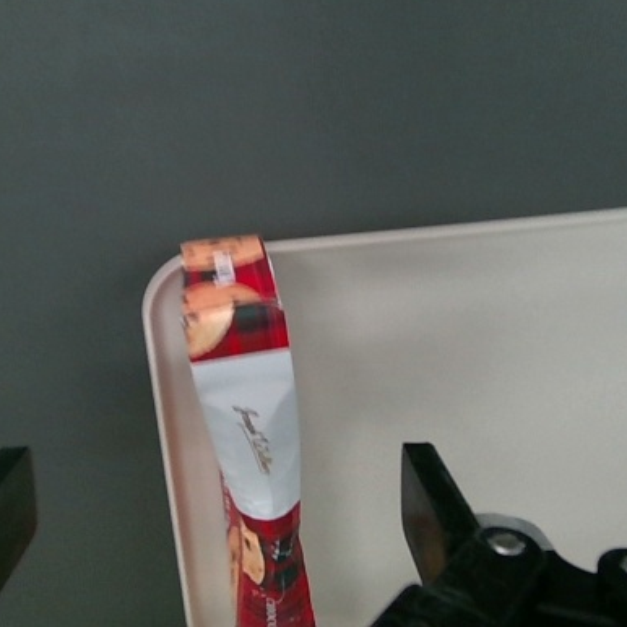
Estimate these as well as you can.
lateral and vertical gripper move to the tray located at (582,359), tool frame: right: 187 mm, then down: 38 mm
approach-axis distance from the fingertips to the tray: 170 mm
